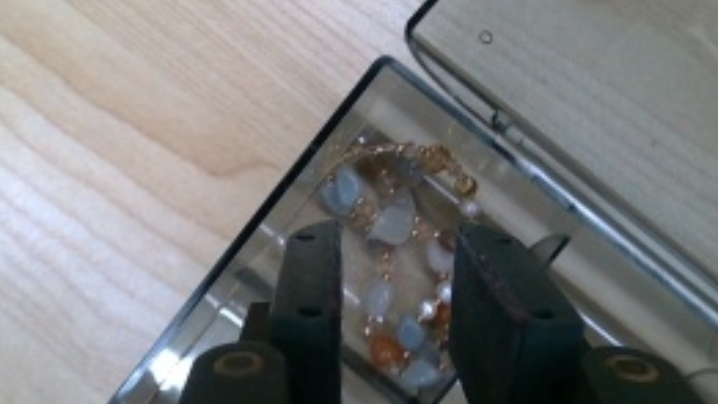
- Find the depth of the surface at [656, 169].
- Close to 176 millimetres.
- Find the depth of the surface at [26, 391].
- Close to 171 millimetres.
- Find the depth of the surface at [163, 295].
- Close to 173 millimetres.
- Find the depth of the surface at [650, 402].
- Close to 64 millimetres.
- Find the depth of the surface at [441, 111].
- Close to 174 millimetres.
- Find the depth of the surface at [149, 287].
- Close to 173 millimetres.
